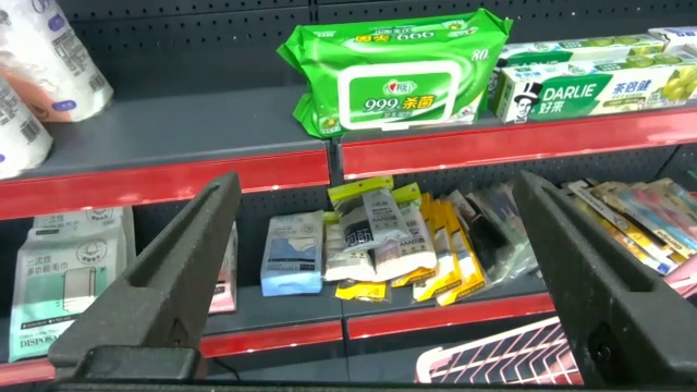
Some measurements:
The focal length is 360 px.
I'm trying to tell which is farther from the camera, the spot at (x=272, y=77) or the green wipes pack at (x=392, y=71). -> spot at (x=272, y=77)
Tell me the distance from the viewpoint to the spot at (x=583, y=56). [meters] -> 0.421
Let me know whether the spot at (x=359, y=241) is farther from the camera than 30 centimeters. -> yes
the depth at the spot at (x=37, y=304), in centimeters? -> 65.2
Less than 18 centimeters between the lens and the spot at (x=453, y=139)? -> no
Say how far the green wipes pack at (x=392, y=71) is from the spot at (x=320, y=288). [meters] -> 0.537
